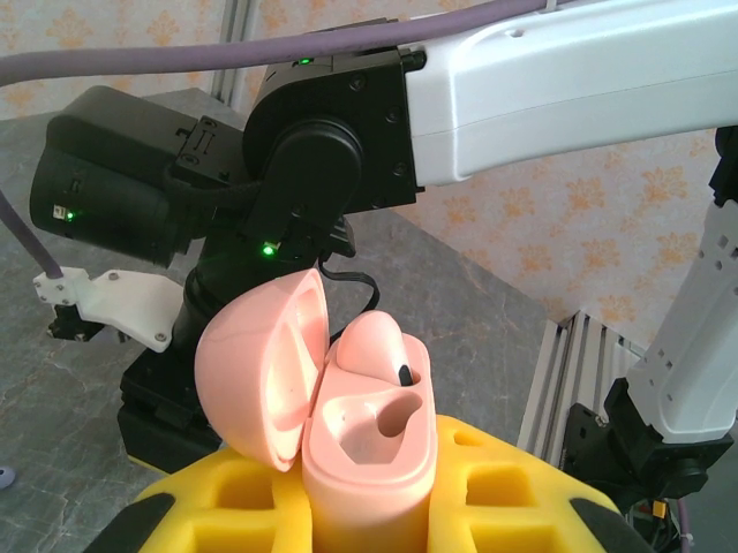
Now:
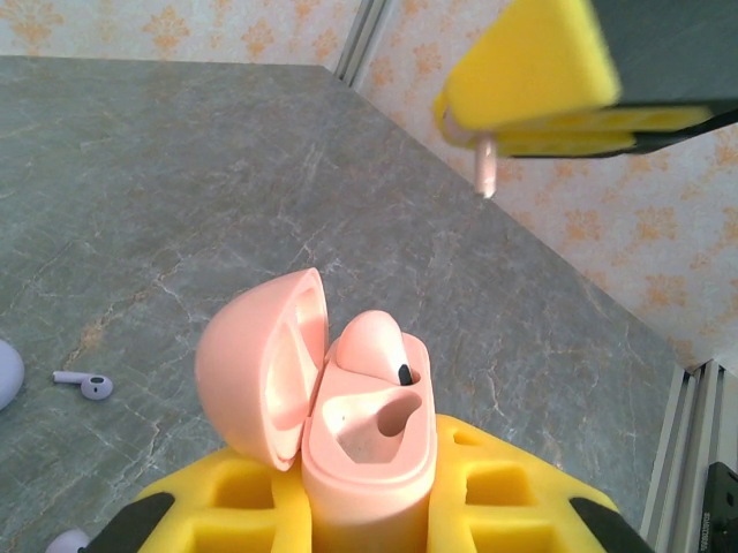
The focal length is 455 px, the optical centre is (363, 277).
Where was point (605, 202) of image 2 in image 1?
[474, 187]
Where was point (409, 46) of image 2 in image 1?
hidden
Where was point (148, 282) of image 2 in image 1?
[38, 363]
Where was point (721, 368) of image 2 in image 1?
[586, 316]
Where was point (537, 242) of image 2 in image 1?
[421, 233]
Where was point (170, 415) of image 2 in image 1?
[76, 484]
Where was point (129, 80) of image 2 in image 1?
out of view
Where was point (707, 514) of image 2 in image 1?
[564, 450]
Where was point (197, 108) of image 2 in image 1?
hidden
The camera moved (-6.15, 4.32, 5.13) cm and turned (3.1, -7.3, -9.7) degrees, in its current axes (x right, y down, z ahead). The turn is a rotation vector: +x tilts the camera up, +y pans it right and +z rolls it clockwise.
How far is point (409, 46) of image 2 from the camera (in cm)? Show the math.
Match in image 1: hidden, so can't triangulate
Estimated depth: about 75.2 cm
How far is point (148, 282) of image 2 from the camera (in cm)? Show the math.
Match in image 1: (38, 363)
Lens distortion: small
Corrected for the turn = (38, 363) rotated by (-3.1, 7.3, 9.7) degrees = (106, 333)
Disparity in y = 333 - 282 = 51 px
Pixels from centre = 333 - 277 = 56 px
Depth = (focal length * move down - pixels from centre * move ahead) / disparity = (455 * 4.32 - 56 * 5.13) / 51 = (1965.6 - 287.28) / 51 = 1678.32 / 51 = 32.9 cm
